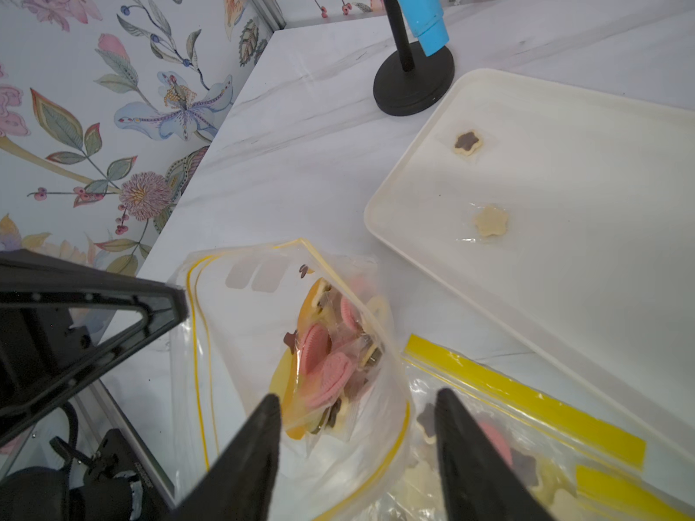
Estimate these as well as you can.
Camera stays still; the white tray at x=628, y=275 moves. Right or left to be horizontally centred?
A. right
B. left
B
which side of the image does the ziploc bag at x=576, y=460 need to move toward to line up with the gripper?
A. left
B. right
A
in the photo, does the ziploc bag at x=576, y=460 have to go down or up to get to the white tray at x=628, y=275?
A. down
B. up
B
